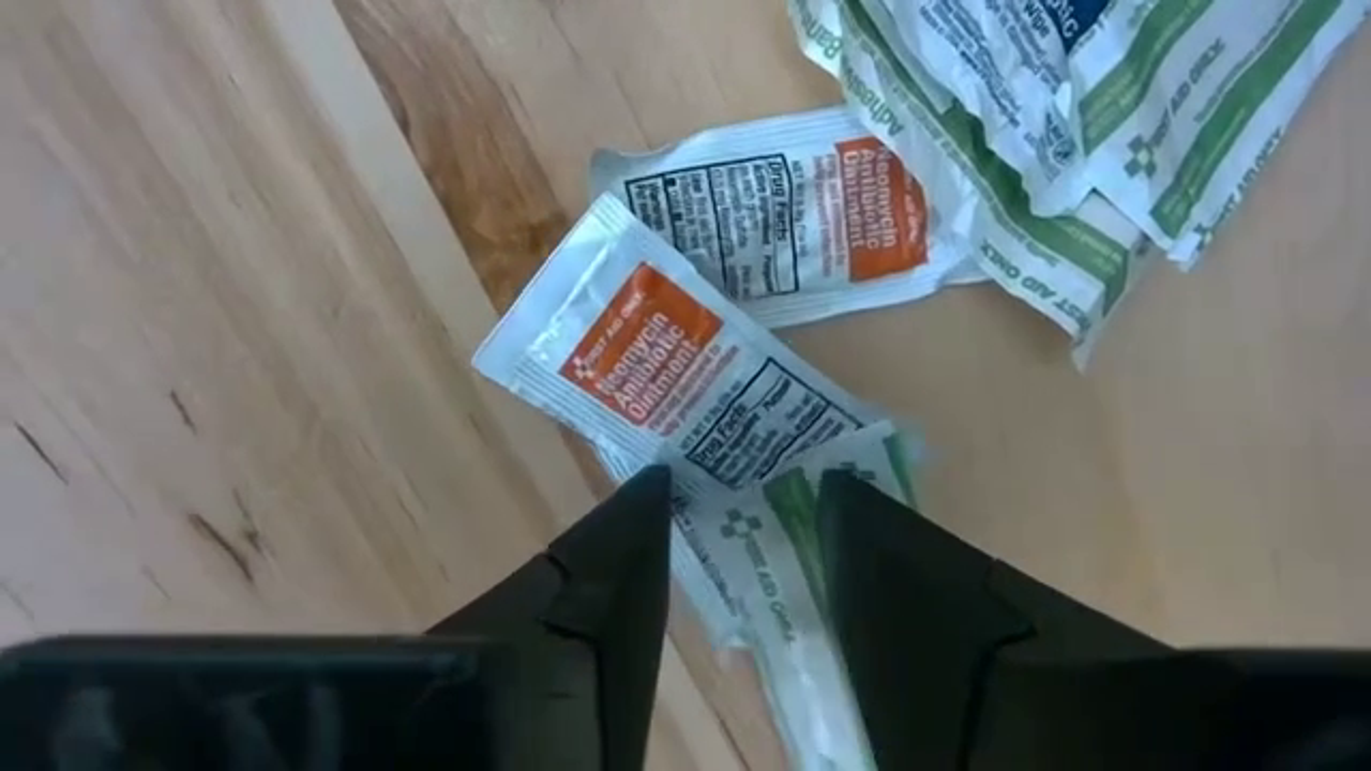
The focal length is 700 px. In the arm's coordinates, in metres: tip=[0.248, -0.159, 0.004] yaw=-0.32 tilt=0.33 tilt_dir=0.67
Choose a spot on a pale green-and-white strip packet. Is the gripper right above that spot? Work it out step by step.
Pale green-and-white strip packet: at (782, 579)
Spot straight below the gripper: (753, 512)
Error right in the picture ≈ 0.005 m
Error up in the picture ≈ -0.011 m
Picture right, in the arm's axes = (cos(yaw), sin(yaw)) = (cos(-0.32), sin(-0.32)) = (0.949, -0.315)
Picture up, in the arm's axes = (-sin(yaw), cos(yaw)) = (0.315, 0.949)
Move = error right × picture right + error up × picture up = 0.005 × (0.949, -0.315) + (-0.011) × (0.315, 0.949) = (0.001, -0.012) m
New position = tip + move = (0.248, -0.159) + (0.001, -0.012) = (0.249, -0.171) m
Length of the move = √(0.001² + (-0.012)²) = 0.012 m
Lined up (within 0.02 m)? 0.012 < 0.02, so yes
